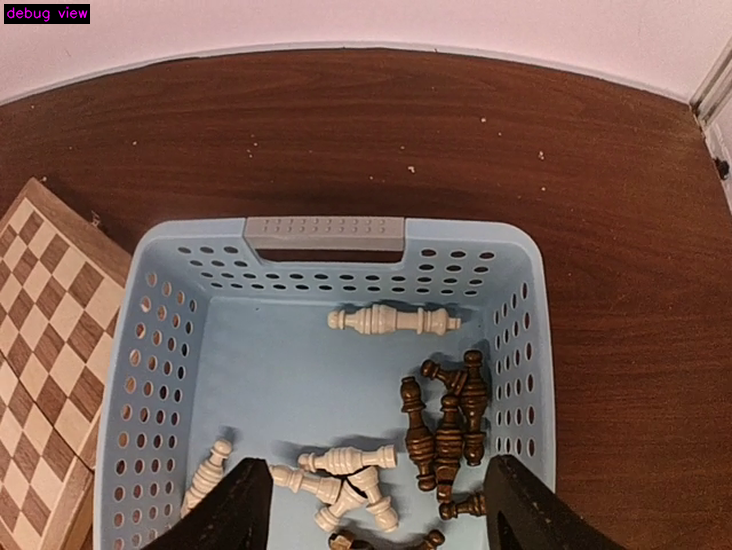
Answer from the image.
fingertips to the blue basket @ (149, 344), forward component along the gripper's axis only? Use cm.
about 9.4 centimeters
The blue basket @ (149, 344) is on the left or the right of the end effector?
left
